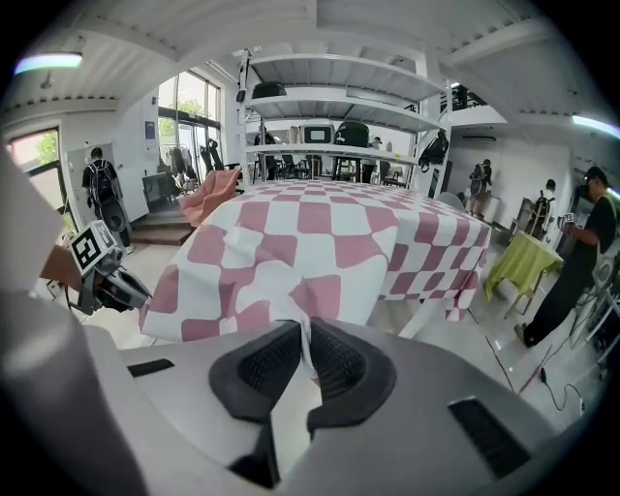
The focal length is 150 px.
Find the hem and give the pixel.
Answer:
(305,318)

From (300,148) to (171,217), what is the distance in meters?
2.45

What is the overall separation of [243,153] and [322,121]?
0.75m

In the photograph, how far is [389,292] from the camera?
0.41 m

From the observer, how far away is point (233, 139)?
538.0 cm

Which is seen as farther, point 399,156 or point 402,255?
point 399,156

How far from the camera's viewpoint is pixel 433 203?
446mm

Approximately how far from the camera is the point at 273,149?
1119mm

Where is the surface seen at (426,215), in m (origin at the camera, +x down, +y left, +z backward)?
(-0.073, -0.300, -0.305)

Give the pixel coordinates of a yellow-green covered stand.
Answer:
(523, 261)

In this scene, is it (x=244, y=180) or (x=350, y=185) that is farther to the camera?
(x=244, y=180)

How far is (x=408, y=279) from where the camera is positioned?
38.7 cm

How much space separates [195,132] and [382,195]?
6243mm

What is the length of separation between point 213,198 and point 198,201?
0.48 m

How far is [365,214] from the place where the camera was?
30.0 centimetres

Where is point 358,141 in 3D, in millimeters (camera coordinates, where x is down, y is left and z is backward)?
(-932, -467, -1128)

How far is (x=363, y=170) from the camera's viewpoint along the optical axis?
12.770 ft

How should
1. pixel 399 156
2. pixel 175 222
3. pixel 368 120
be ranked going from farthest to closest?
1. pixel 175 222
2. pixel 368 120
3. pixel 399 156

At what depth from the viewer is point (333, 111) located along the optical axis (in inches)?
47.43
